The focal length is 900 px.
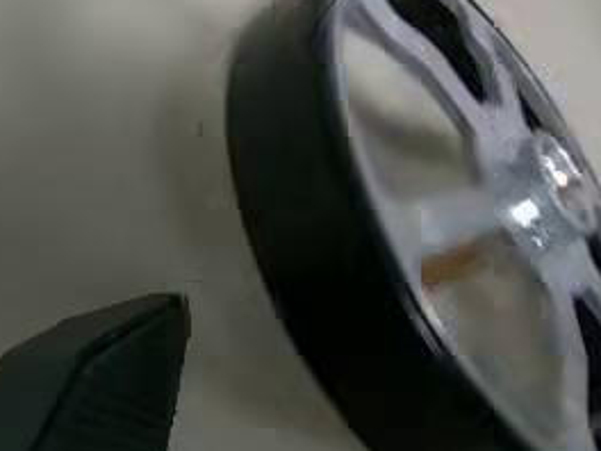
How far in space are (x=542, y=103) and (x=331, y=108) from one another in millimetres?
59

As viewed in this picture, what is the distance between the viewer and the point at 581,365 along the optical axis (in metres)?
0.115

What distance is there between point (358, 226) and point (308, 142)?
11 mm

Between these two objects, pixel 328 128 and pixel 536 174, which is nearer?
pixel 328 128

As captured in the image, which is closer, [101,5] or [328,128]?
[328,128]

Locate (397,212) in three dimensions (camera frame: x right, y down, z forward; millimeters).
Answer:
(10, -1, 94)

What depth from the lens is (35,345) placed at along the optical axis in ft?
0.268

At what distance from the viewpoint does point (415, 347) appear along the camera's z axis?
8.8 cm

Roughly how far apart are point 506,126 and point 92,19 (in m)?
0.059

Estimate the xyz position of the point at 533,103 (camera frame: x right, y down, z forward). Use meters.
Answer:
(0.036, -0.019, 0.136)

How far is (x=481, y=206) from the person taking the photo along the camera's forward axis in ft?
0.385

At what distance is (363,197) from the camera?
0.089m

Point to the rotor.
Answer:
(456,304)

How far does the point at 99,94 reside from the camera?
0.119m

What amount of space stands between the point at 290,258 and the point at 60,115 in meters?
0.039

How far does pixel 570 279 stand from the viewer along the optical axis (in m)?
0.122

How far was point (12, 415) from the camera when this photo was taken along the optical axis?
0.071 metres

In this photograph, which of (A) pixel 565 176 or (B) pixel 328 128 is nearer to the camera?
(B) pixel 328 128
